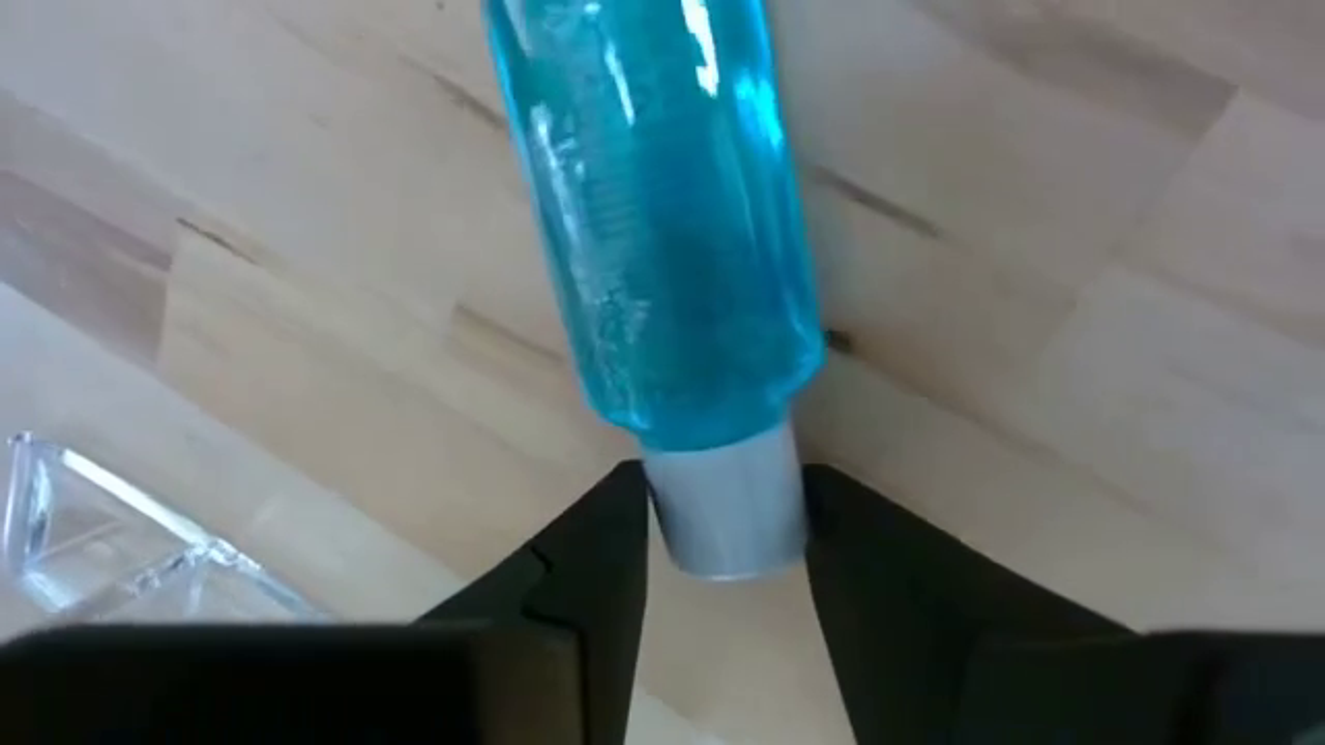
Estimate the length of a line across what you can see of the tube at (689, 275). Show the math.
Physical span: about 3.6 cm
Endpoints: (558, 300), (810, 254)
Apparent span = sqrt((810 - 558)^2 + (300 - 254)^2) = 256 px
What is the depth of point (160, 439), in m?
0.156
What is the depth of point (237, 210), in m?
0.131
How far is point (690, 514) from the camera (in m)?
0.096
